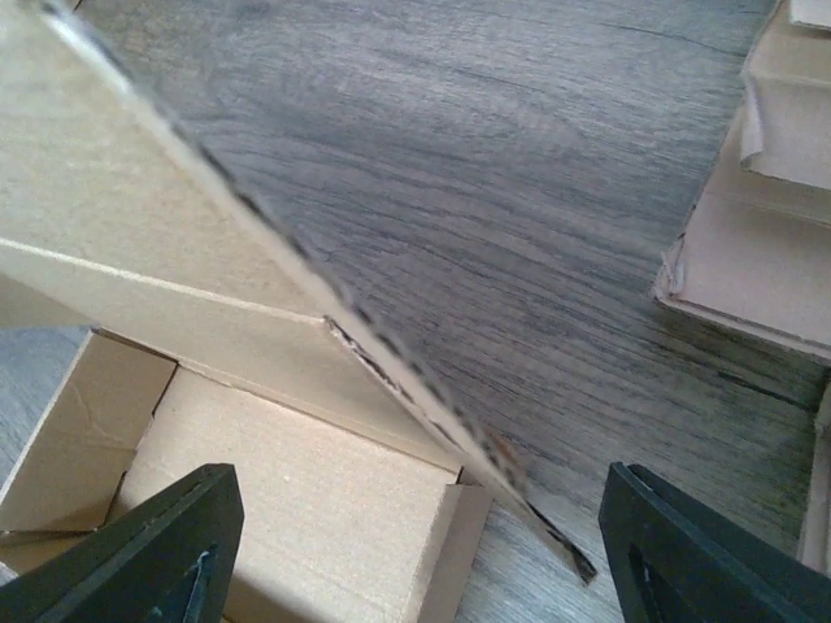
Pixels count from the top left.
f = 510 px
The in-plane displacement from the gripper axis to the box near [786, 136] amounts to 12.4 cm to the right and 5.3 cm up.
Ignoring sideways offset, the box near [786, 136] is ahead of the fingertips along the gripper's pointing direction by 11.0 cm.
